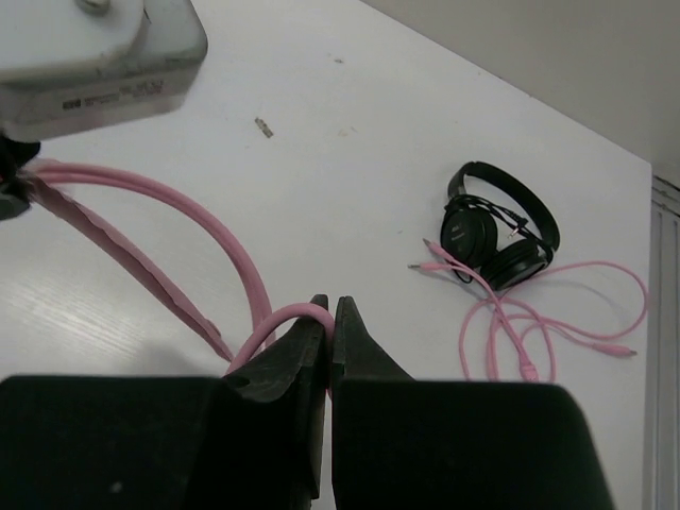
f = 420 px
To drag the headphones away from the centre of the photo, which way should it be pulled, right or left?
right
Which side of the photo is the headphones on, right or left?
right
